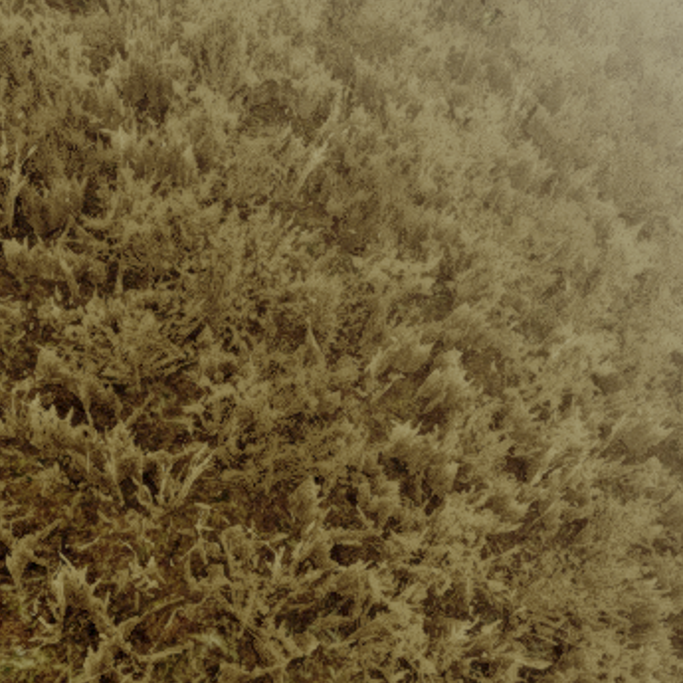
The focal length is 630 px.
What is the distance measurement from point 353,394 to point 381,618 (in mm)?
1321

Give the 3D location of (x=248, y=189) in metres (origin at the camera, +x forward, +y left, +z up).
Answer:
(4.19, 0.52, 0.89)

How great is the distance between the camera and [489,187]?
4.88 m

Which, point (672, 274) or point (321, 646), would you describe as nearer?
point (321, 646)

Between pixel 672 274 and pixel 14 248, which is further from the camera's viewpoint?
pixel 672 274

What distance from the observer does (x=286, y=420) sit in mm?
3516

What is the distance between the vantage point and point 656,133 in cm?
611

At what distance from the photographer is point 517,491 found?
3318mm

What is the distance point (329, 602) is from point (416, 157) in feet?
10.9

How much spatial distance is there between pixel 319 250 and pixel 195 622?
2.41 m

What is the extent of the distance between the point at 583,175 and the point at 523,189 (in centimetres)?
56

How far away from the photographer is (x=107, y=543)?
2.96 m

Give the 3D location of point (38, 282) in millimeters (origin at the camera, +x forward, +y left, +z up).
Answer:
(3590, 1500, 260)

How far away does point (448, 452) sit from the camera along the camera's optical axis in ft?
11.3

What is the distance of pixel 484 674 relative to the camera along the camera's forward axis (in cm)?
310

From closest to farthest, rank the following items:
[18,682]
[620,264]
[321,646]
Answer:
[18,682] → [321,646] → [620,264]

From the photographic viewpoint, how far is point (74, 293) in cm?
357

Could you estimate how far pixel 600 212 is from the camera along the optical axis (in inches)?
210

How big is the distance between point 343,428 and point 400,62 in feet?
9.77

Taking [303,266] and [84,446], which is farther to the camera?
[303,266]

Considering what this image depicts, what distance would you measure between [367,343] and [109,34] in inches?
94.0

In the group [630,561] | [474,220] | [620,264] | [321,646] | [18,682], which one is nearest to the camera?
[18,682]

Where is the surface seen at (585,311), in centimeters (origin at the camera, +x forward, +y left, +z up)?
(448, -179, 21)
